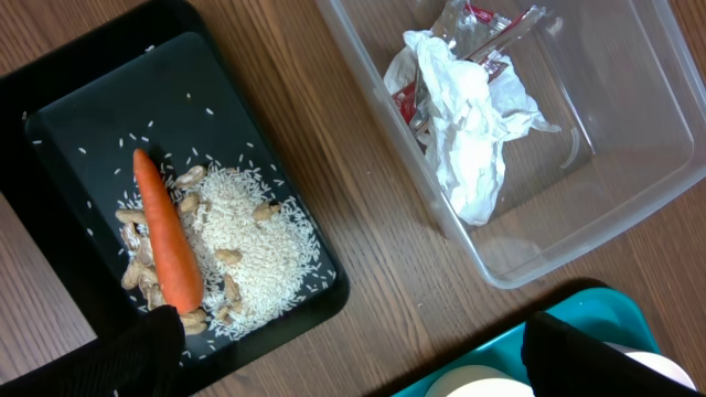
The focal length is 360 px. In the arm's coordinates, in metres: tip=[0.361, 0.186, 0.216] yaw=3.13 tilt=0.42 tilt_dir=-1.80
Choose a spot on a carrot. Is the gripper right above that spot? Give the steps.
Carrot: pixel (174, 259)
Going straight down, the gripper lands at: (328, 226)
Offset right in the picture ≈ -0.120 m
Offset up in the picture ≈ -0.023 m
Picture right, in the arm's axes = (cos(yaw), sin(yaw)) = (cos(3.13), sin(3.13)) = (-1.000, 0.012)
Picture up, in the arm's axes = (-sin(yaw), cos(yaw)) = (-0.012, -1.000)
Move = offset right * picture right + offset up * picture up = -0.120 * (-1.000, 0.012) + (-0.023) * (-0.012, -1.000) = (0.120, 0.022) m
Target = tip + move = (0.361, 0.186) + (0.120, 0.022) = (0.481, 0.208) m
Length of the move = sqrt(0.120^2 + 0.022^2) = 0.122 m
Lined up (within 0.02 m)? 0.122 >= 0.02, so no
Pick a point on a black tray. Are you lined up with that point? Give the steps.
Black tray: pixel (84, 98)
Going straight down, the gripper lands at: (328, 226)
Offset right in the picture ≈ -0.199 m
Offset up in the picture ≈ 0.105 m
Picture right, in the arm's axes = (cos(yaw), sin(yaw)) = (cos(3.13), sin(3.13)) = (-1.000, 0.012)
Picture up, in the arm's axes = (-sin(yaw), cos(yaw)) = (-0.012, -1.000)
Move = offset right * picture right + offset up * picture up = -0.199 * (-1.000, 0.012) + 0.105 * (-0.012, -1.000) = (0.198, -0.107) m
Target = tip + move = (0.361, 0.186) + (0.198, -0.107) = (0.559, 0.079) m
Length of the move = sqrt(0.198^2 + (-0.107)^2) = 0.225 m
Lined up (within 0.02 m)? 0.225 >= 0.02, so no
